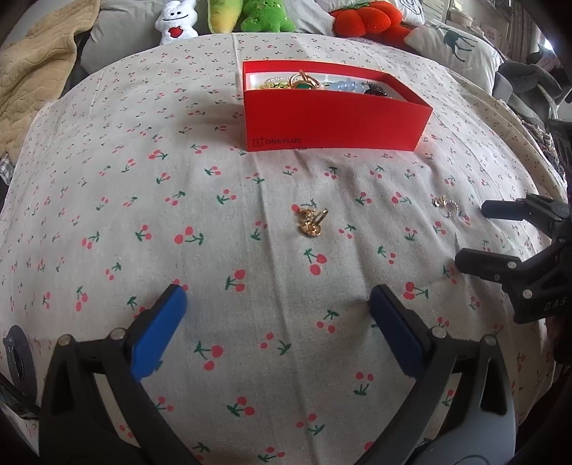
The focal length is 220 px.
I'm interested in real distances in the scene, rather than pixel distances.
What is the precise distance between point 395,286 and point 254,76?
0.725ft

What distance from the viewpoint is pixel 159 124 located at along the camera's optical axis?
18.9 cm

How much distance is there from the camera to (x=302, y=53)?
0.309 meters

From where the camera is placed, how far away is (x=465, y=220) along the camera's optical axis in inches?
5.50

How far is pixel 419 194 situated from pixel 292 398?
0.561ft

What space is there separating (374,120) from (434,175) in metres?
0.080

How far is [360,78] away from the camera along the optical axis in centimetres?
20.2

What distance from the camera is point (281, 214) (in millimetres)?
138

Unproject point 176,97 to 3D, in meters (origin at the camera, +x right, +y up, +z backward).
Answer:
(-0.128, 0.163, -0.228)

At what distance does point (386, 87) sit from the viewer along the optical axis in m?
0.198

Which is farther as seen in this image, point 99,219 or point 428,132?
point 428,132

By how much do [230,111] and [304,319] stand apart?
8.23 inches

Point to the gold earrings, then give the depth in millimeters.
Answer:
(312, 222), 136 millimeters

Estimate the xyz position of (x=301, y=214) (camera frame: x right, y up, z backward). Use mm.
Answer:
(16, 7, -140)

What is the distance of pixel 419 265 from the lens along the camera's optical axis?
0.386ft

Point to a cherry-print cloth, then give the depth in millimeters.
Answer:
[214, 222], 130 millimeters

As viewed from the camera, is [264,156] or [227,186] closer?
[227,186]

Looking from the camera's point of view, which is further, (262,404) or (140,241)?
(140,241)

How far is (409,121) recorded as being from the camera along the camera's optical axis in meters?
0.162

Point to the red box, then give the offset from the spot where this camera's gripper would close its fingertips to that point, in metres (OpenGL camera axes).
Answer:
(332,117), offset (0.045, 0.121, -0.027)
